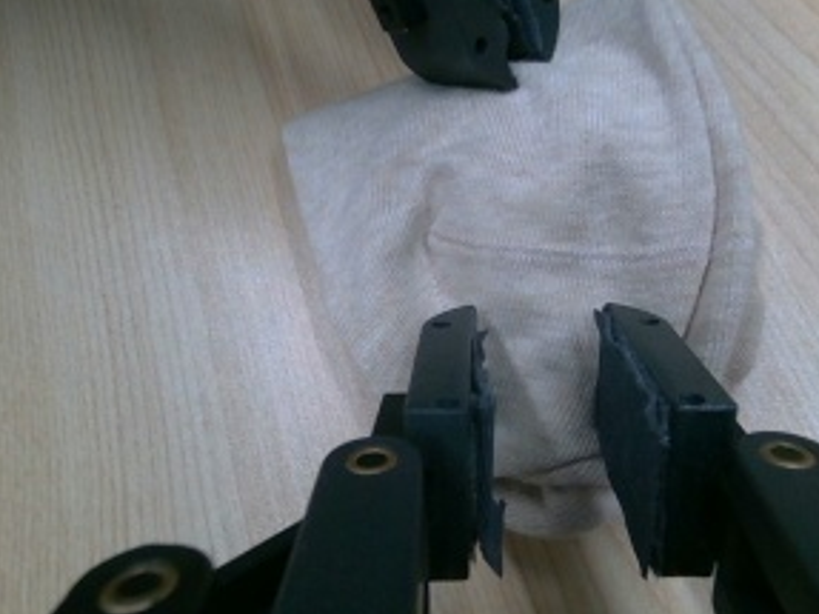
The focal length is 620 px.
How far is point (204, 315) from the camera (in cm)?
13.1
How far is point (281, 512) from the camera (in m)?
0.11
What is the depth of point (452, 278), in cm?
9.9
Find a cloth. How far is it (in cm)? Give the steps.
Location: (543, 201)
Edges: (356, 362), (748, 183)
Span in the image = sqrt((748 - 356)**2 + (362 - 183)**2) = 431 px
Real span ~ 6.7 cm
Depth = focal length * real span / span in the image = 620 * 6.7 / 431 = 9.6 cm
